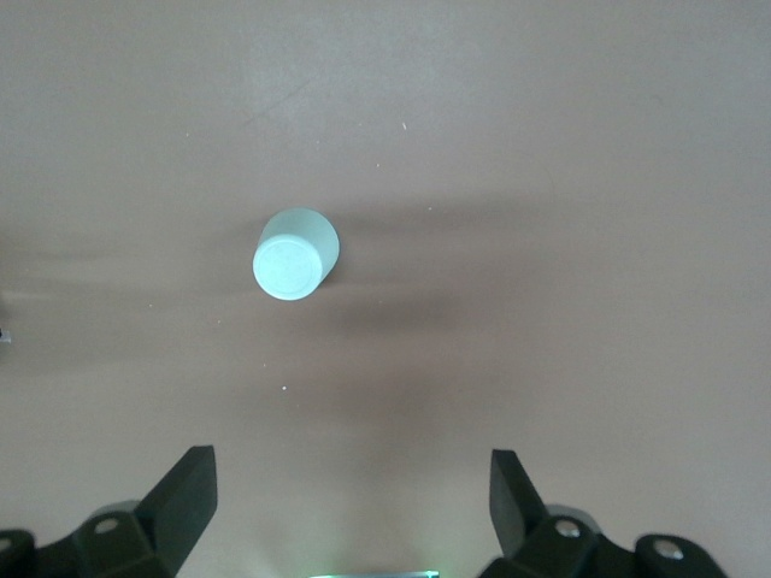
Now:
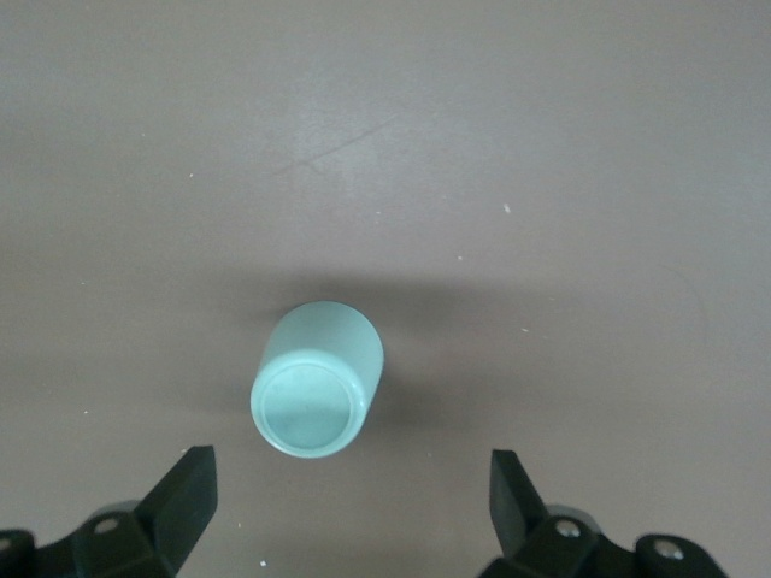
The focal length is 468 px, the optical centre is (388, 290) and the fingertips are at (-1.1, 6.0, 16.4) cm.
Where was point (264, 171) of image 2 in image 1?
[236, 124]
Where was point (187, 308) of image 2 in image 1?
[201, 225]
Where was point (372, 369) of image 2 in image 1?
[330, 250]
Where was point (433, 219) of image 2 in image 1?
[356, 141]
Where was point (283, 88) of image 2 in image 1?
[237, 63]
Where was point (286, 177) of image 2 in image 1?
[251, 126]
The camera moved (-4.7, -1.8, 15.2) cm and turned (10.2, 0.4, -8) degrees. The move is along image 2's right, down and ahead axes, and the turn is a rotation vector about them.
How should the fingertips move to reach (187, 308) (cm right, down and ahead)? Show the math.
Same point in image 1: (201, 225)
Lens distortion: small
Corrected for the turn = (201, 225) rotated by (-10.2, -0.4, 8) degrees = (205, 283)
Disparity in y = 283 - 308 = -25 px
Pixels from centre = 283 - 290 = -7 px
Depth = (focal length × move down - pixels from centre × move ahead) / disparity = (468 × (-1.8) - (-7) × 15.2) / (-25) = (-842.4 - (-106.4)) / (-25) = -736 / (-25) = 29.4 cm
Right of the camera = (x - centre x) × depth / focal length = (187 - 388) × 29.4 / 468 = -12.6 cm
Down from the camera = (y - centre y) × depth / focal length = (308 - 290) × 29.4 / 468 = 1.1 cm
From the fingertips = (right, down, depth) - fingertips = (-12.6, 1.1, 29.4) - (-1.1, 6.0, 16.4) = (-11.5, -4.9, 13.0) cm
Would closing now pinch that exact spot? no
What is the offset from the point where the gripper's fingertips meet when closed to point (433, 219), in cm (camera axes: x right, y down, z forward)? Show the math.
Same point in image 1: (356, 141)
Lens distortion: small
Corrected for the turn = (356, 141) rotated by (-10.2, -0.4, 8) degrees = (369, 225)
Disparity in x = 369 - 433 = -64 px
Pixels from centre = 369 - 388 = -19 px
Depth = (focal length × move right - pixels from centre × move ahead) / disparity = (468 × (-4.7) - (-19) × 15.2) / (-64) = (-2199.6 - (-288.8)) / (-64) = -1910.8 / (-64) = 29.9 cm
Right of the camera = (x - centre x) × depth / focal length = (433 - 388) × 29.9 / 468 = 2.9 cm
Down from the camera = (y - centre y) × depth / focal length = (219 - 290) × 29.9 / 468 = -4.5 cm
From the fingertips = (right, down, depth) - fingertips = (2.9, -4.5, 29.9) - (-1.1, 6.0, 16.4) = (4.0, -10.5, 13.5) cm
Would closing now pinch that exact spot? no
